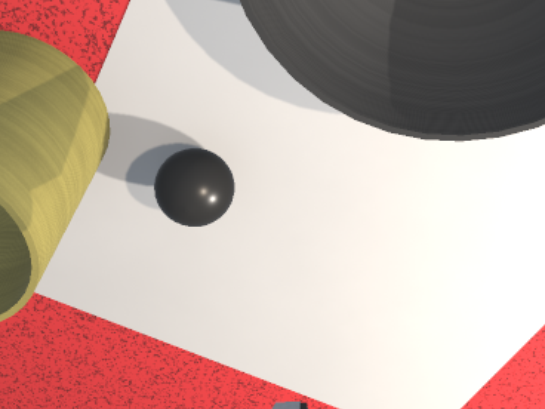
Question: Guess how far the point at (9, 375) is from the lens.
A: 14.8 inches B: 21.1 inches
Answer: B

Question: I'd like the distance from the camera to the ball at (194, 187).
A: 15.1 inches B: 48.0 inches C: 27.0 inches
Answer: A

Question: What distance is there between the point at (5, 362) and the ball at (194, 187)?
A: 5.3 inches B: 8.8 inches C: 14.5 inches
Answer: B

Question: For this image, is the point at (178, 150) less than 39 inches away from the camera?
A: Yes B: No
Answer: A

